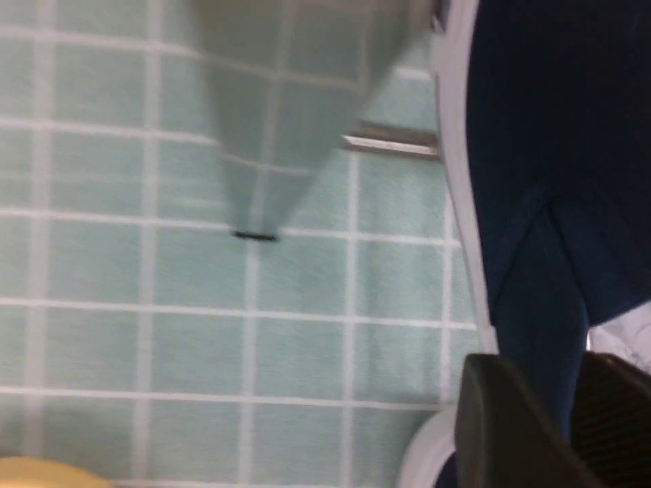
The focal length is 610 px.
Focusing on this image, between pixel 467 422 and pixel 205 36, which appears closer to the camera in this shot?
pixel 467 422

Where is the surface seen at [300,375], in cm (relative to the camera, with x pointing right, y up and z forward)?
(-1.2, -6.3, 29.0)

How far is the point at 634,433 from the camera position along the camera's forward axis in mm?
97

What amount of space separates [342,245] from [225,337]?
7.1 cm

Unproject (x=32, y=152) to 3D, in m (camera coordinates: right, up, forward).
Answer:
(-0.134, 0.042, 0.278)

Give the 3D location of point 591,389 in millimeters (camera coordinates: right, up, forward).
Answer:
(47, -26, 109)

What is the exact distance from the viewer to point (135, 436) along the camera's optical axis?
0.280m

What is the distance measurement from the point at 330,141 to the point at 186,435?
15.4 cm

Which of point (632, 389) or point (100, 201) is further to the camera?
point (100, 201)

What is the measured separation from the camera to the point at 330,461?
0.289 m

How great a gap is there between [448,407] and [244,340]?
10.4cm

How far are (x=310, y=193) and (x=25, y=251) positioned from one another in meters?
0.134

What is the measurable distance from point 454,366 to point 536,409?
0.207m

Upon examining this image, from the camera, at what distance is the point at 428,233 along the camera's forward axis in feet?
0.983

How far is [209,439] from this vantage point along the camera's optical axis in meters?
0.284

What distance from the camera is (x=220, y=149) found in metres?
0.289

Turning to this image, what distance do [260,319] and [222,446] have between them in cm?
6.2

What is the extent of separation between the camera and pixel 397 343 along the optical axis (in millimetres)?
296

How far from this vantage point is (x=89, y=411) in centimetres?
27.8

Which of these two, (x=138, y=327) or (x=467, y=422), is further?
(x=138, y=327)

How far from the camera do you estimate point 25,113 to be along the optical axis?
27.8 centimetres
